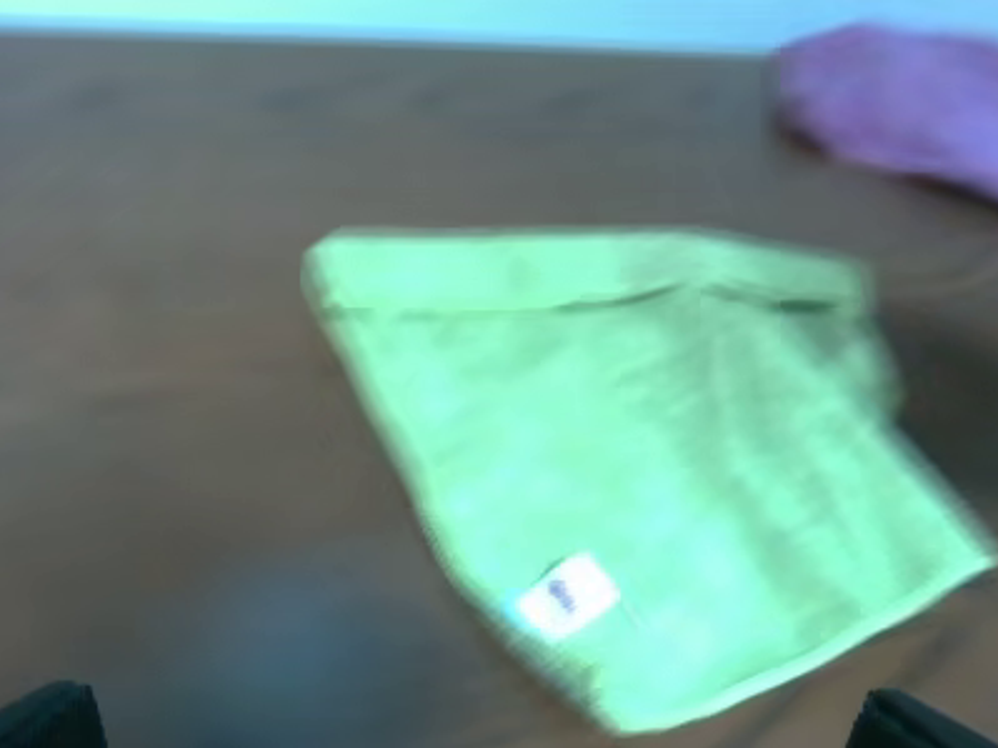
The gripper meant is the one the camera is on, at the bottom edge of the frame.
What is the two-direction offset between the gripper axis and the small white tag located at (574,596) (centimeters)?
right: 3.7 centimeters; down: 9.8 centimeters

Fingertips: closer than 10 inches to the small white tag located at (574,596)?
yep

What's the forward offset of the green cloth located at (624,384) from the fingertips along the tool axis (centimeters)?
~26.4 centimeters

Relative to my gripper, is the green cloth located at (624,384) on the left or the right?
right

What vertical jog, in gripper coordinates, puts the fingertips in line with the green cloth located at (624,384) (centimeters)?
down: 6.4 centimeters

